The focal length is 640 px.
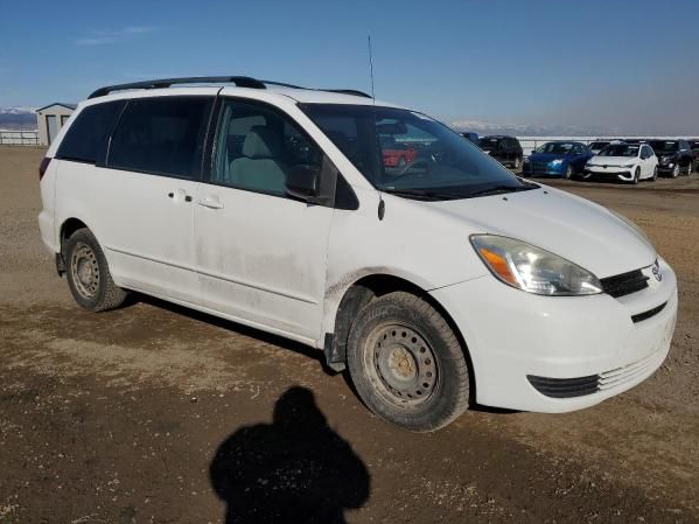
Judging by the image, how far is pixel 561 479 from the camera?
308 cm

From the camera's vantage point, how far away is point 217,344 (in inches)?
192

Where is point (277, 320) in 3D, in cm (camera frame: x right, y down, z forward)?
(-46, 37, 405)

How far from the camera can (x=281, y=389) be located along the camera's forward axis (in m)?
4.08

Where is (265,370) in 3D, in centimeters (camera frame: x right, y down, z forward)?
(-57, 74, 436)

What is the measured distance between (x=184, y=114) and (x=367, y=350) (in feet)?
7.36

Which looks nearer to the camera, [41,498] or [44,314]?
[41,498]

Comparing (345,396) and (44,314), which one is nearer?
(345,396)

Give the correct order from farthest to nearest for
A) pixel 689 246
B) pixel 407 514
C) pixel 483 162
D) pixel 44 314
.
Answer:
pixel 689 246 > pixel 44 314 > pixel 483 162 > pixel 407 514

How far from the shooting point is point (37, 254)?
27.3 feet

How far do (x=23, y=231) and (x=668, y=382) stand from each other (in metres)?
9.59

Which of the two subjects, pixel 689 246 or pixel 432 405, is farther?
pixel 689 246

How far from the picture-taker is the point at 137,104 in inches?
201

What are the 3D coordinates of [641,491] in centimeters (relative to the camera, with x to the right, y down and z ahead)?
(137, 108, 297)

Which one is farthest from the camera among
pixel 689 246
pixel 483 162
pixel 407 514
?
pixel 689 246

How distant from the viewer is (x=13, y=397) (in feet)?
12.9

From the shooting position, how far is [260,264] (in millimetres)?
3995

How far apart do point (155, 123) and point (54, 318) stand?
2026 mm

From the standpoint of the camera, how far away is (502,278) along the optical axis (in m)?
3.11

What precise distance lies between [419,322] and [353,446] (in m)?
0.75

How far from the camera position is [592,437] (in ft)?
11.5

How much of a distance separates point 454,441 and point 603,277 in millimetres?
1172

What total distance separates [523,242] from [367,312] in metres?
0.95
